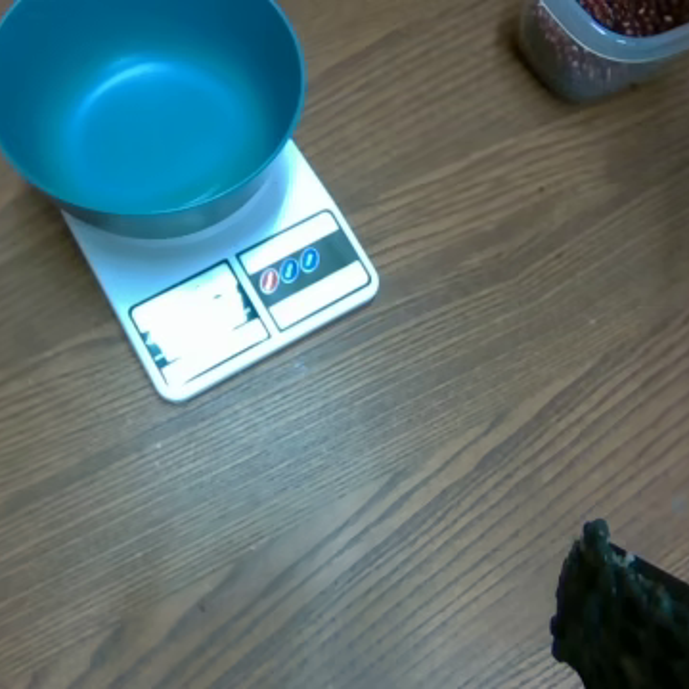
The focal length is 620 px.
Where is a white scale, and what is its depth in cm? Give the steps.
Pixel: (221, 293)
Endpoints: (116, 312), (329, 199)
Apparent size = √((329 - 116)² + (312 - 199)²) = 241 px
Physical size ≈ 15.0 cm
Distance from the camera = focal length · physical size / apparent size = 620 · 15.0 / 241 = 38.6 cm
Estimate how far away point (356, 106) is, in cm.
44.5
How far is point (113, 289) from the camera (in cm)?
37.0
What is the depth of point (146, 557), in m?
0.346
